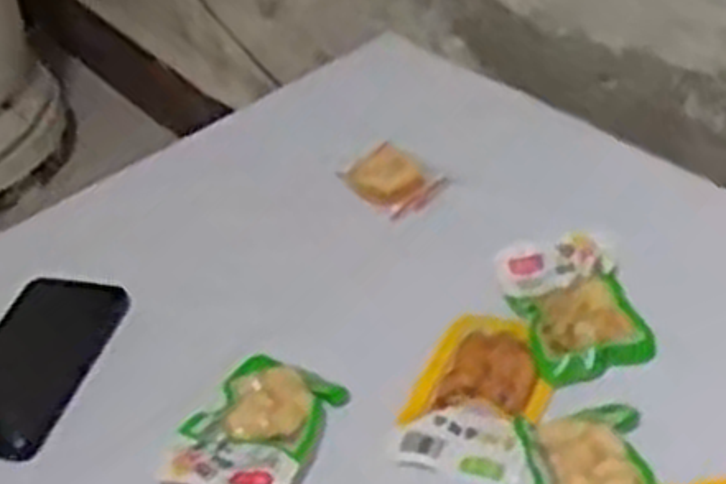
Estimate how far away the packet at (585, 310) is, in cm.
83.2
